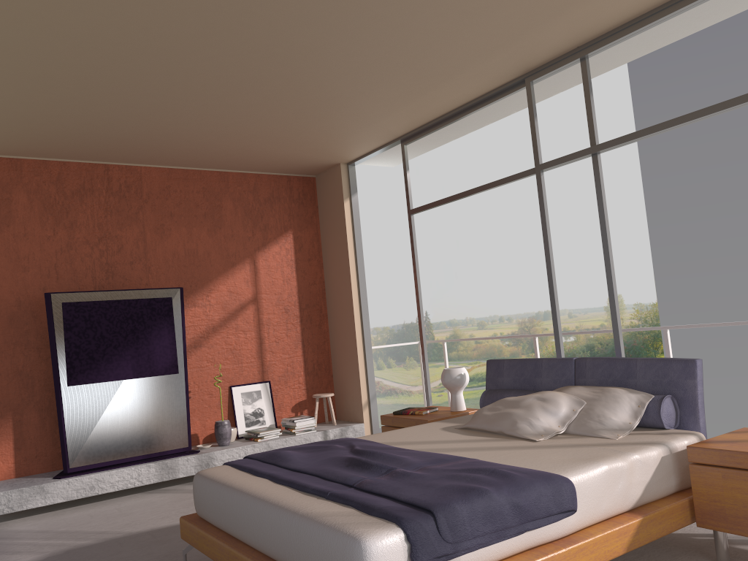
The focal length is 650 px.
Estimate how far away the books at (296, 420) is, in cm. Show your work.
Endpoints: (281, 420), (314, 417)
Actual span ~ 34.6 cm
Apparent span = sqrt((314 - 281)**2 + (420 - 417)**2) = 33 px
Depth = focal length * actual span / apparent span = 650 * 34.6 / 33 = 681.5 cm
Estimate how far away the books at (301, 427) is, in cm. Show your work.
Endpoints: (281, 425), (316, 426)
Actual span ~ 36.9 cm
Apparent span = sqrt((316 - 281)**2 + (426 - 425)**2) = 35 px
Depth = focal length * actual span / apparent span = 650 * 36.9 / 35 = 685.3 cm
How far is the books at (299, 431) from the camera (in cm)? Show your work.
Endpoints: (281, 432), (316, 430)
Actual span ~ 37.3 cm
Apparent span = sqrt((316 - 281)**2 + (432 - 430)**2) = 35 px
Depth = focal length * actual span / apparent span = 650 * 37.3 / 35 = 692.7 cm
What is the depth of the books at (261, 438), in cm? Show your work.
Endpoints: (244, 439), (280, 437)
Actual span ~ 36.2 cm
Apparent span = sqrt((280 - 244)**2 + (439 - 437)**2) = 36 px
Depth = focal length * actual span / apparent span = 650 * 36.2 / 36 = 653.6 cm
